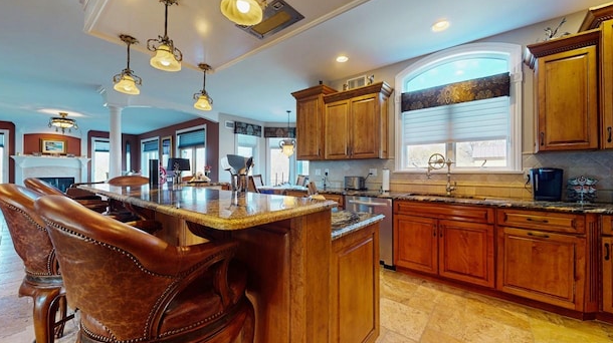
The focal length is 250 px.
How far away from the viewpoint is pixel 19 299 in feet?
7.47

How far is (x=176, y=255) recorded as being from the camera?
2.49 ft

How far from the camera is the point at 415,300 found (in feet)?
7.54

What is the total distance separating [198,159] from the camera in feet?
24.2

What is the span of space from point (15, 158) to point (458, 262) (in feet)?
37.9

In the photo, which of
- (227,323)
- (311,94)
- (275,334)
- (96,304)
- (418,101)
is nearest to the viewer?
(96,304)

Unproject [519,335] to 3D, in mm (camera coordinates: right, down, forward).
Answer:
(1561, 1204, 1798)

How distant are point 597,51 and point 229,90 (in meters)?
4.79

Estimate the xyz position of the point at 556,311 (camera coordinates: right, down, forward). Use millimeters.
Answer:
(2101, 1177, 2056)

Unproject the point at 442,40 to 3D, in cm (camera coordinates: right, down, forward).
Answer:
(160, -154, 286)

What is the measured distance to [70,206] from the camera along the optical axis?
706 millimetres

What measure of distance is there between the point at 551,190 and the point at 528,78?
3.94ft

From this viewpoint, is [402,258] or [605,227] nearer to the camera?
[605,227]

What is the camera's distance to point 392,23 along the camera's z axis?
2.51m

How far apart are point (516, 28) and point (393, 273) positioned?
3.05 meters

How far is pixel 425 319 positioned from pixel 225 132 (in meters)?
5.99

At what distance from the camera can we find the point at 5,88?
15.5ft

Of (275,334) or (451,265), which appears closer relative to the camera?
(275,334)

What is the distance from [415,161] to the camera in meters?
3.43

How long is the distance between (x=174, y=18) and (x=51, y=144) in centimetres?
934

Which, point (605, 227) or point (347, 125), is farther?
point (347, 125)

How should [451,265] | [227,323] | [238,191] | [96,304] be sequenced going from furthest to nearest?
[451,265], [238,191], [227,323], [96,304]

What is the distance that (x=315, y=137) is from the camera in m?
3.92
